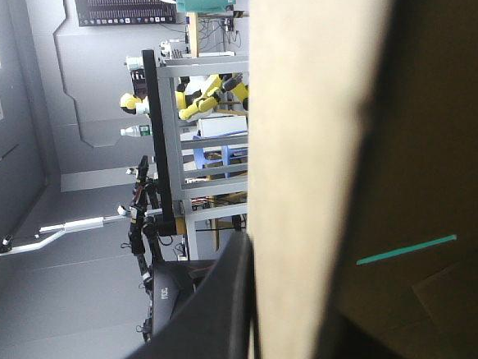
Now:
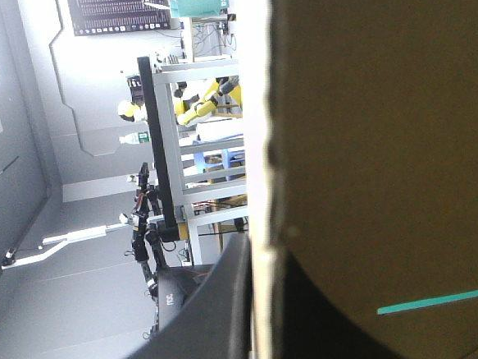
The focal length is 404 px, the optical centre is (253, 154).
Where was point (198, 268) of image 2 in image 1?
[194, 263]
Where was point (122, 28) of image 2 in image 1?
[127, 20]
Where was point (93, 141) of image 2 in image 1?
[94, 132]
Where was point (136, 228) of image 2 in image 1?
[134, 221]
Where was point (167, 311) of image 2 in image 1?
[161, 305]
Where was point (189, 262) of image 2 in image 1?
[185, 257]
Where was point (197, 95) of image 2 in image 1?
[199, 91]
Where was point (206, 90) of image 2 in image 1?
[208, 86]
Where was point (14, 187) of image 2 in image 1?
[12, 175]
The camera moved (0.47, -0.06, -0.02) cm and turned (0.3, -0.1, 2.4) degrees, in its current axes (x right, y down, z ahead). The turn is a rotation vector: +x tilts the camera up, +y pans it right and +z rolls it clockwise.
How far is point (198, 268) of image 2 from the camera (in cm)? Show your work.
In image 1: (194, 263)
Lens distortion: small
With the camera's turn undone = (194, 263) rotated by (-0.3, 0.1, -2.4) degrees = (199, 268)
Parallax in x = 199 - 198 = 1 px, too small to triangulate
Depth by eye ≈ 207.3 cm
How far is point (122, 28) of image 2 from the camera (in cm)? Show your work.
In image 1: (127, 20)
Lens distortion: small
With the camera's turn undone = (127, 20) rotated by (-0.3, 0.1, -2.4) degrees = (123, 28)
Parallax in x = 123 - 122 = 1 px, too small to triangulate
Depth by eye ≈ 517.5 cm
